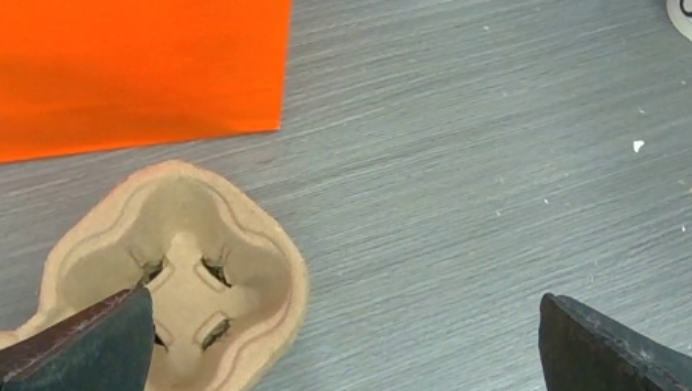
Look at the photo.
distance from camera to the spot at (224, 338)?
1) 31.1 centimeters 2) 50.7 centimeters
1
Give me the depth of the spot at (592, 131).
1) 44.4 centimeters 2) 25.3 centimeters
1
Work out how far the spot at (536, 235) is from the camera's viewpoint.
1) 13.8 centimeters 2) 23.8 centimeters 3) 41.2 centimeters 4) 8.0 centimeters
3
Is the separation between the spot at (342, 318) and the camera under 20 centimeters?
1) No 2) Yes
1
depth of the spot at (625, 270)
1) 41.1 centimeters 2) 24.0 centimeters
1
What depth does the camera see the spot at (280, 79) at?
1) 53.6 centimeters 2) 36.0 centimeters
2
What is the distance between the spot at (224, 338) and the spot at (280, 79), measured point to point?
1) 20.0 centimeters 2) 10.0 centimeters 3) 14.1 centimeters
3
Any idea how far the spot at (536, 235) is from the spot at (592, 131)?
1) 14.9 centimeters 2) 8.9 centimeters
2
